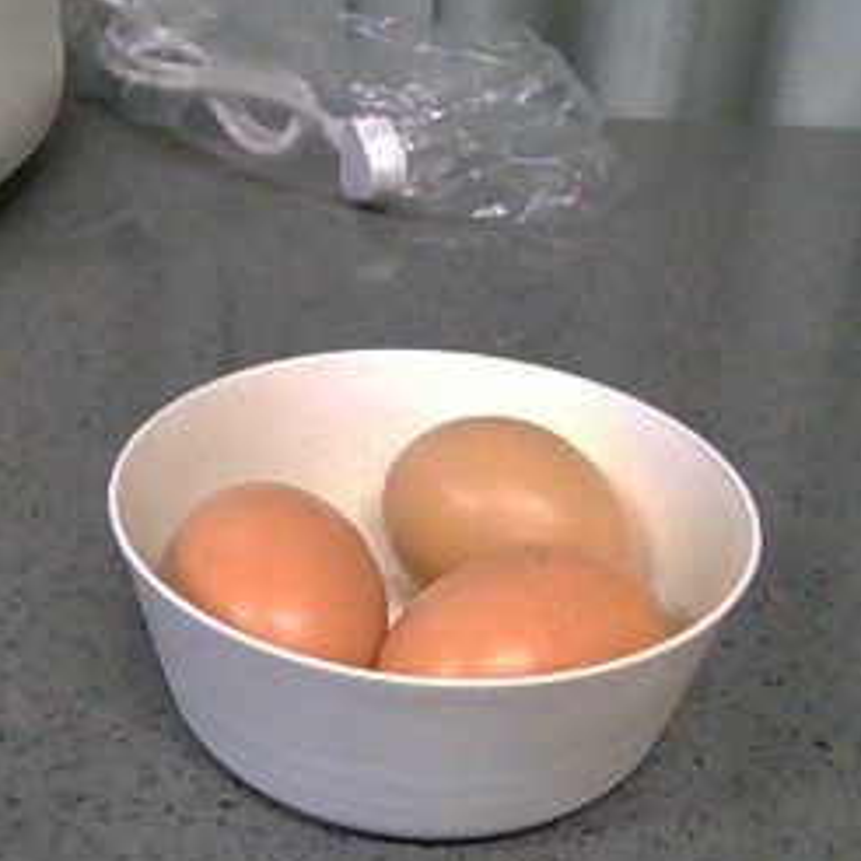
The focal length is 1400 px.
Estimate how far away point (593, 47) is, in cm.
67.5
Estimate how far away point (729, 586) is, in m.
0.24
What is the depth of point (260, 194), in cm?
56.0
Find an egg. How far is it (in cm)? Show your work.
Pixel: (260, 558)
Edge pixels: (185, 516), (386, 616)
Apparent size = √((386 − 185)² + (616 − 516)²) = 225 px
Actual size ≈ 4.2 cm
Distance from the camera = focal length × actual size ÷ apparent size = 1400 × 4.2 ÷ 225 = 26.1 cm
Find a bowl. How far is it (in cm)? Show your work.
Pixel: (362, 750)
Edge pixels: (138, 595), (740, 595)
Apparent size = 740 − 138 = 602 px
Actual size ≈ 10.3 cm
Distance from the camera = focal length × actual size ÷ apparent size = 1400 × 10.3 ÷ 602 = 24.0 cm
